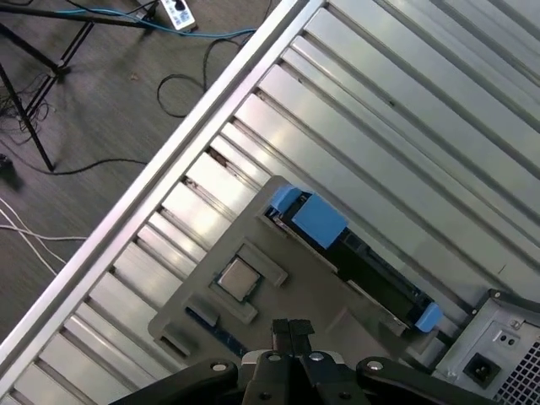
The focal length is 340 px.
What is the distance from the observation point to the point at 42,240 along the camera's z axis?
1.18 m

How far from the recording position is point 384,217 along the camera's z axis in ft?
1.15

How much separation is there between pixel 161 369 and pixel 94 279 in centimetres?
11.6

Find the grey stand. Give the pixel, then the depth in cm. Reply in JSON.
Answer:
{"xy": [304, 295], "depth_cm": 33.6}

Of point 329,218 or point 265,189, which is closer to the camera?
point 329,218

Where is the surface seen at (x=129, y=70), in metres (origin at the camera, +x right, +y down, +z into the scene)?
(-0.500, -0.491, 1.201)

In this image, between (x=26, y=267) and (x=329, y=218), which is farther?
(x=26, y=267)

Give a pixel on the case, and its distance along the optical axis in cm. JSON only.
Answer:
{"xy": [498, 354], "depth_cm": 30.3}

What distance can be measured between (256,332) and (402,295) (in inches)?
7.20

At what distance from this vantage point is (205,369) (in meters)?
0.11

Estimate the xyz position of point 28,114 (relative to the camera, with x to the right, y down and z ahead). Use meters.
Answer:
(-0.823, -0.316, 1.136)

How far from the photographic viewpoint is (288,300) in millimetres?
336

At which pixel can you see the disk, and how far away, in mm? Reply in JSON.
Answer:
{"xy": [354, 253], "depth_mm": 193}

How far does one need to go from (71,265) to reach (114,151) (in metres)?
0.95

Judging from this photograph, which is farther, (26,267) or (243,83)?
(26,267)

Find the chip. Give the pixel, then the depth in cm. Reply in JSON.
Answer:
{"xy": [239, 278], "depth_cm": 32.9}

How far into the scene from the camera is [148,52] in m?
1.20

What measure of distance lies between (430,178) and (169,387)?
33.6 centimetres

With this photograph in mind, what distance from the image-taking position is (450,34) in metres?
0.36

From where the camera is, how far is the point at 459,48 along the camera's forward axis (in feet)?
1.17

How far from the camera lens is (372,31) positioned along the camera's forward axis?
356mm
